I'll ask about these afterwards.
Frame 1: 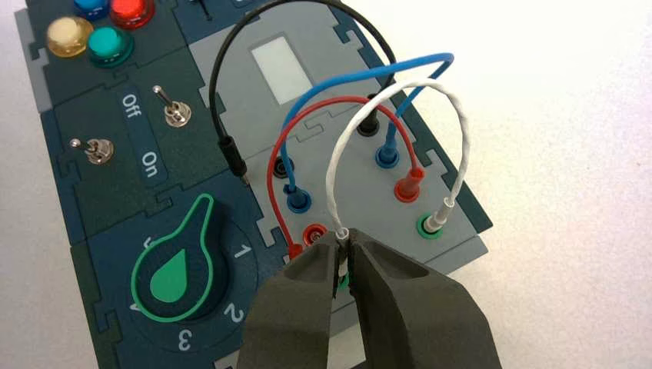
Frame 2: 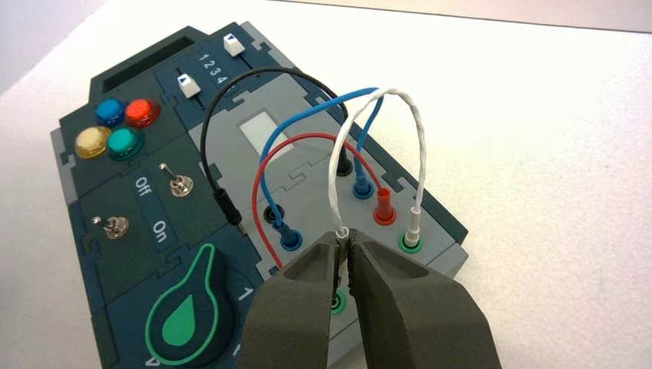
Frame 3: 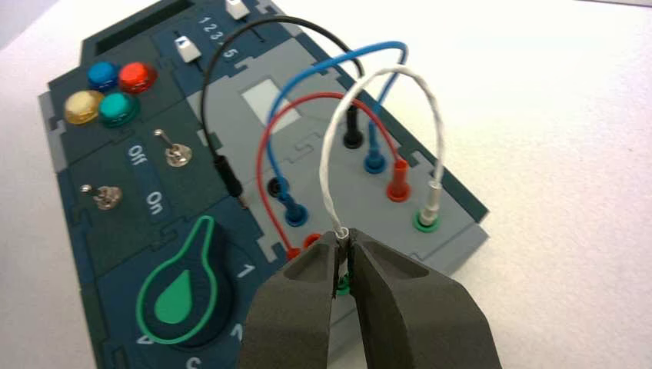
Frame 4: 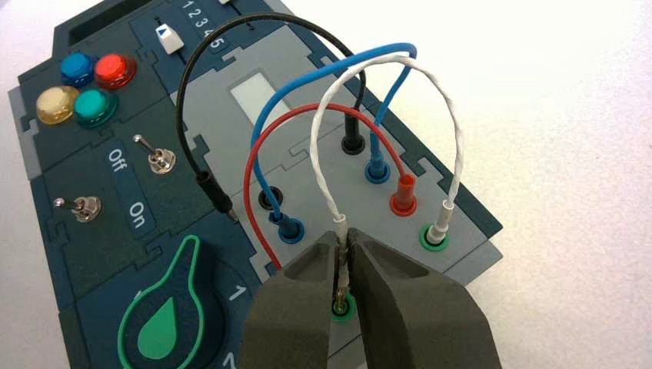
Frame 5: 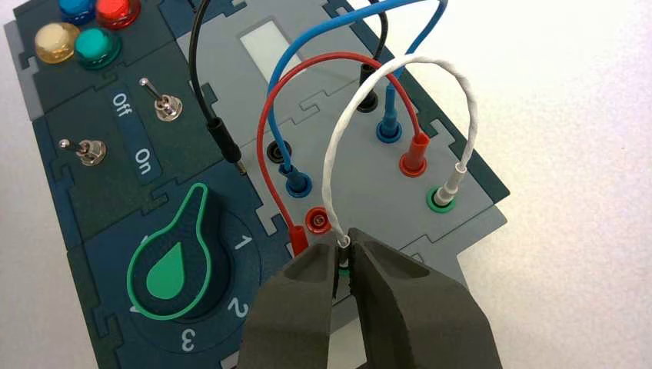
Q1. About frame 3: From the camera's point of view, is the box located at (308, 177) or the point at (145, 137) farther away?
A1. The point at (145, 137)

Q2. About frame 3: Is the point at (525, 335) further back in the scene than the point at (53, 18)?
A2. No

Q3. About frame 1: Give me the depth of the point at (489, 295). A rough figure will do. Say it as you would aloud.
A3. Two hundred forty-four millimetres

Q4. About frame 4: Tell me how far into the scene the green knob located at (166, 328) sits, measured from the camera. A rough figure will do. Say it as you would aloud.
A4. One hundred forty-five millimetres

